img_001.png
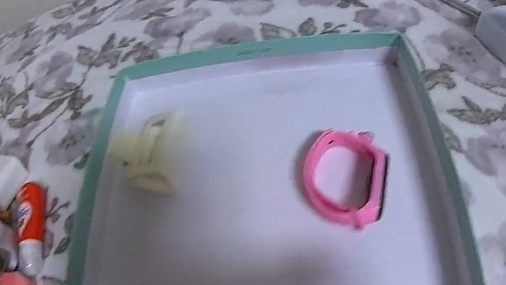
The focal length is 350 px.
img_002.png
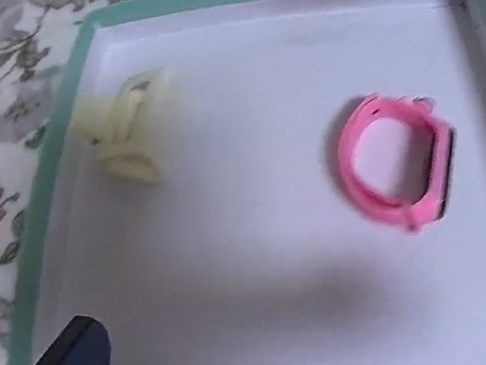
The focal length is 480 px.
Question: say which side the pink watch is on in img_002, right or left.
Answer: right

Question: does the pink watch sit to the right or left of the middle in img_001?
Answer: right

